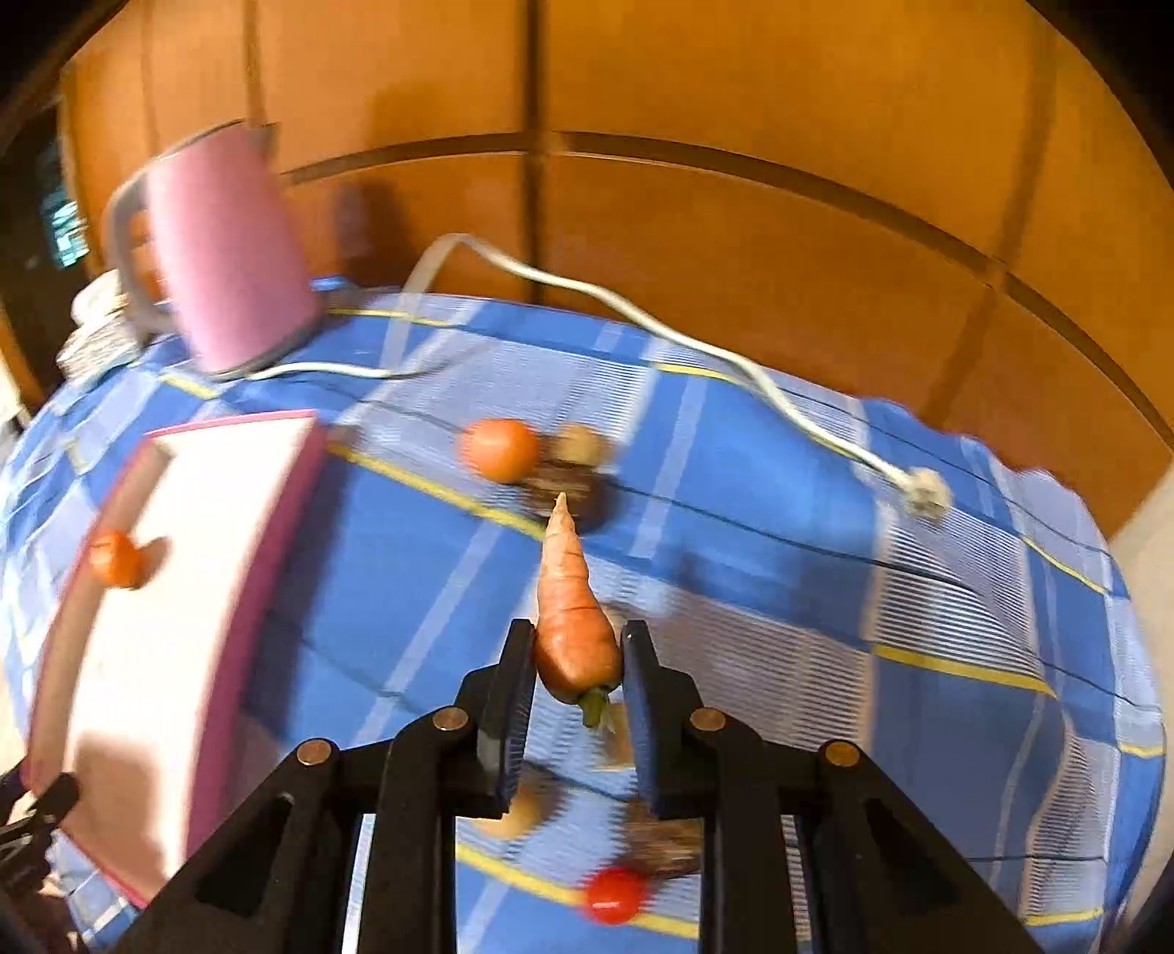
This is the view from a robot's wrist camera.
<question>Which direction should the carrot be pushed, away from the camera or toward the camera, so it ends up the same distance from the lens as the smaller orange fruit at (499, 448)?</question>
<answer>away from the camera</answer>
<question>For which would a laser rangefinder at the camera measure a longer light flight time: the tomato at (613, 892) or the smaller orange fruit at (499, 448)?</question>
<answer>the smaller orange fruit</answer>
